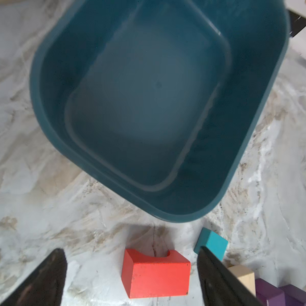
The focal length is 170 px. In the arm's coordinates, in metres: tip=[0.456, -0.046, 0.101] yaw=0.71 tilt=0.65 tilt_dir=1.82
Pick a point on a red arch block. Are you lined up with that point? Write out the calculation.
Red arch block: at (158, 275)
Going straight down, the gripper lands at: (107, 220)
Error right in the image ≈ 0.042 m
Error up in the image ≈ -0.043 m
Image right, in the arm's axes = (cos(yaw), sin(yaw)) = (cos(0.71), sin(0.71)) = (0.758, 0.652)
Image up, in the arm's axes = (-sin(yaw), cos(yaw)) = (-0.652, 0.758)
Move = error right · image right + error up · image up = 0.042 · (0.758, 0.652) + (-0.043) · (-0.652, 0.758) = (0.060, -0.005) m
Goal = tip + move = (0.456, -0.046) + (0.060, -0.005) = (0.516, -0.051) m
Length of the move = √(0.060² + (-0.005)²) = 0.060 m
Lined up (within 0.02 m)? 0.060 ≥ 0.02, so no
